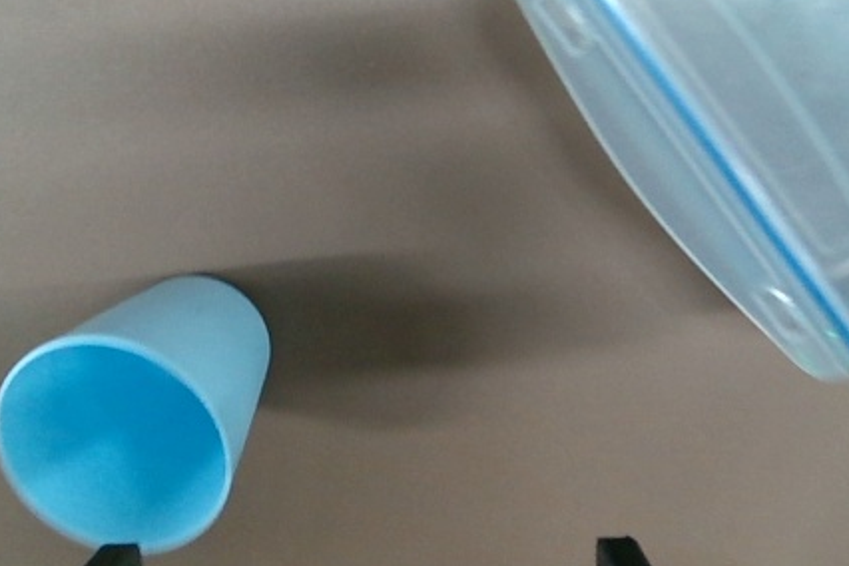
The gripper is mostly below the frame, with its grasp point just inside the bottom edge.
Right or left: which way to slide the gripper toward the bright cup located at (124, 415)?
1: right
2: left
2
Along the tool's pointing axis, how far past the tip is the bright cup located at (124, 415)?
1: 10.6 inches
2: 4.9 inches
2
